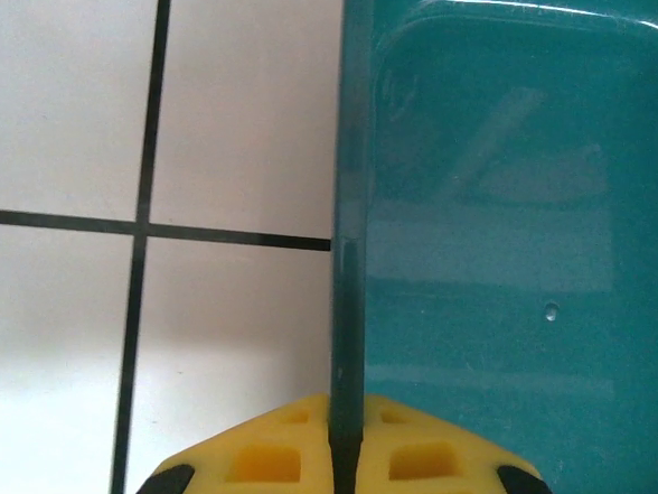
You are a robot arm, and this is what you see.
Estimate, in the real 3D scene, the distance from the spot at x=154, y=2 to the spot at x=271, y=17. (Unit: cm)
roughly 3.5 cm

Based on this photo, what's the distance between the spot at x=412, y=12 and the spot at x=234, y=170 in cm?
roughly 8.0 cm

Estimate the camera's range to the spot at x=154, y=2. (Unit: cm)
roughly 13.5 cm

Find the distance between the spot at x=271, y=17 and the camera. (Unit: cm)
roughly 14.4 cm

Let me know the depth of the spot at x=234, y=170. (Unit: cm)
roughly 13.5 cm

